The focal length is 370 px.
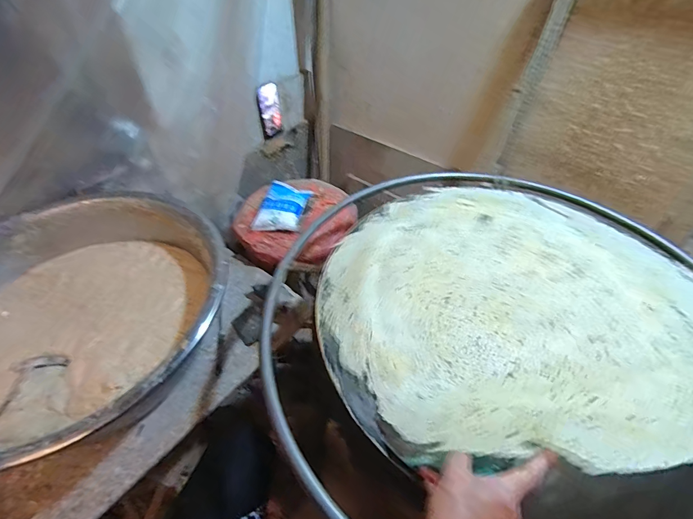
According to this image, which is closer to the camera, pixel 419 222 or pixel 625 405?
pixel 625 405

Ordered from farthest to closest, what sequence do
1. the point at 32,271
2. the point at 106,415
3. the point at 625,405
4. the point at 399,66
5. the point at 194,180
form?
the point at 399,66 → the point at 194,180 → the point at 32,271 → the point at 106,415 → the point at 625,405

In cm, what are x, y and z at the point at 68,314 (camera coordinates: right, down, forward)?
(-57.6, 11.5, 77.0)

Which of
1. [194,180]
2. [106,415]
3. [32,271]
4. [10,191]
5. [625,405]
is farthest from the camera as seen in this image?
[194,180]

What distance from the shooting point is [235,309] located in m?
0.869

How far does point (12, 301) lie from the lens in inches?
30.25

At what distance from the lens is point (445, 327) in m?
0.574

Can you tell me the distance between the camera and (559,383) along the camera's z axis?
0.478 metres

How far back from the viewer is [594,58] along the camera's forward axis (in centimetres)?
77.8

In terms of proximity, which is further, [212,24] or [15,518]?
[212,24]

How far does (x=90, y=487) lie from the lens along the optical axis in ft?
2.023

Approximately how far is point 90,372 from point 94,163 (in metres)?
0.519

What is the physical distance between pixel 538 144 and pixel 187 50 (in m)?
0.903

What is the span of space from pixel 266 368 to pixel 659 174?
3.037 feet

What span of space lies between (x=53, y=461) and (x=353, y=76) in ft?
4.011

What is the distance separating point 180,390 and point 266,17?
3.007 ft

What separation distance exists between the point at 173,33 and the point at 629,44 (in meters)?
0.977

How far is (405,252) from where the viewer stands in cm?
69.0

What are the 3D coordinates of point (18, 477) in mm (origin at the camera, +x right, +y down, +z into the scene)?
(-547, 364, 619)

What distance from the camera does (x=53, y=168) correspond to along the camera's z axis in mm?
814

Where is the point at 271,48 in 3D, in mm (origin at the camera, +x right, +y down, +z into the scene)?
(-215, -606, 1064)

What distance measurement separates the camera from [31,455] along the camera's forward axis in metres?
0.494

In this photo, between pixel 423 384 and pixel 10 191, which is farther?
pixel 10 191
